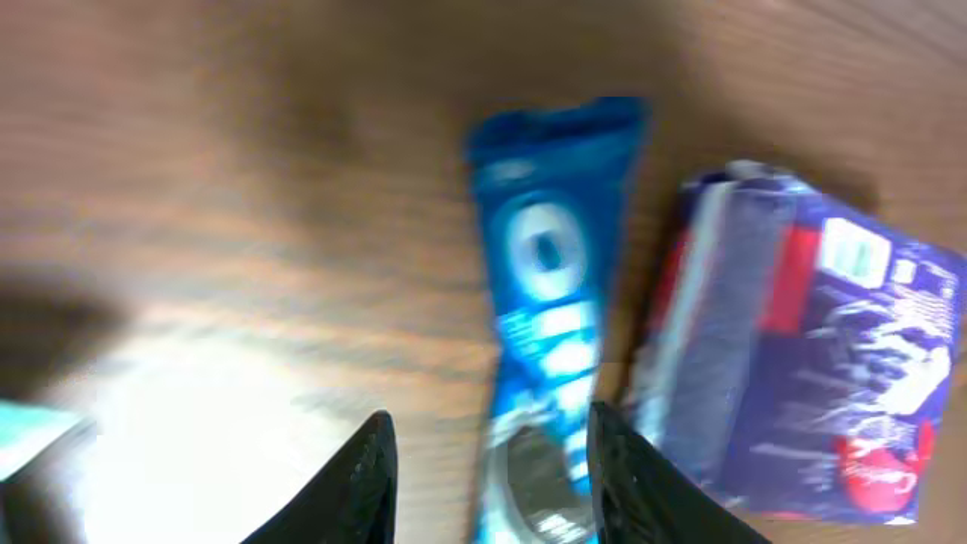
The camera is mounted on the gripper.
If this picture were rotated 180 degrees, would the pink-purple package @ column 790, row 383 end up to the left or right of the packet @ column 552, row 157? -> left
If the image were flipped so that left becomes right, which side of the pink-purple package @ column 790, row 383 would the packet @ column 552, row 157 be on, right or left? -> right
